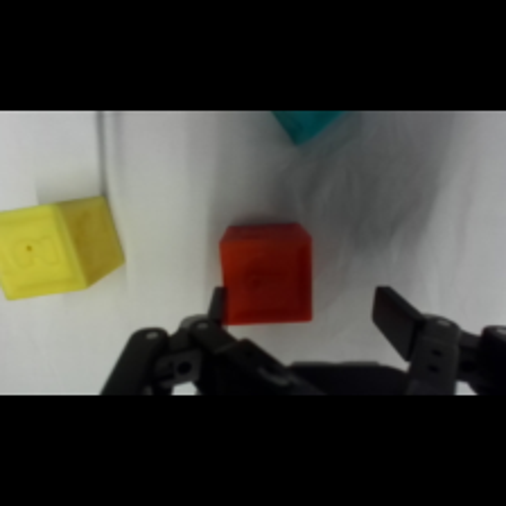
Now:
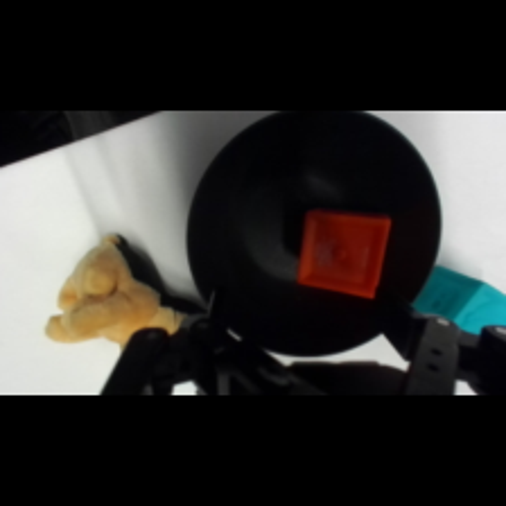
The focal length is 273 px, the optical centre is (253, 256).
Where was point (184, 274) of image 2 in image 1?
out of view
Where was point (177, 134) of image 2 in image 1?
out of view
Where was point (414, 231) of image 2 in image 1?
out of view
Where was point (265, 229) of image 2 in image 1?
out of view
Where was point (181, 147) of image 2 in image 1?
out of view
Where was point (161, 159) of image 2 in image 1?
out of view
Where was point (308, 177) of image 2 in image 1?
out of view
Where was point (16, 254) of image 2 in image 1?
out of view
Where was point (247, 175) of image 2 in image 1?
out of view
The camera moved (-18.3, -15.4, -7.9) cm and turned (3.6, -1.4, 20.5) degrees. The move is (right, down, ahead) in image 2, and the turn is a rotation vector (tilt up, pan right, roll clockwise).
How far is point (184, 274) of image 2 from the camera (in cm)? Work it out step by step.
Same point in image 1: out of view, so can't triangulate
Depth by eye ≈ 25.4 cm
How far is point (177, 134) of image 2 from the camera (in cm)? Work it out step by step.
Same point in image 1: out of view, so can't triangulate
Depth by eye ≈ 22.6 cm
